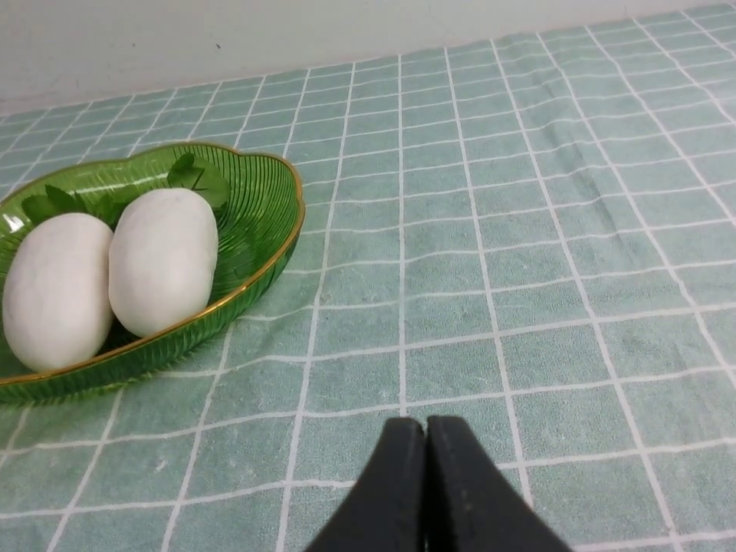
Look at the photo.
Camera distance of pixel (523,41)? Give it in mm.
720 millimetres.

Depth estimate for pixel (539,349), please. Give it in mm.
329 millimetres.

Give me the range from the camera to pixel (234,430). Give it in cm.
32.1 centimetres.

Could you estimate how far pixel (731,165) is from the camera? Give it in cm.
43.7 centimetres.

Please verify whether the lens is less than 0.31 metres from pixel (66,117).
No.

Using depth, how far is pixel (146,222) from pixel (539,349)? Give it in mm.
226 millimetres.

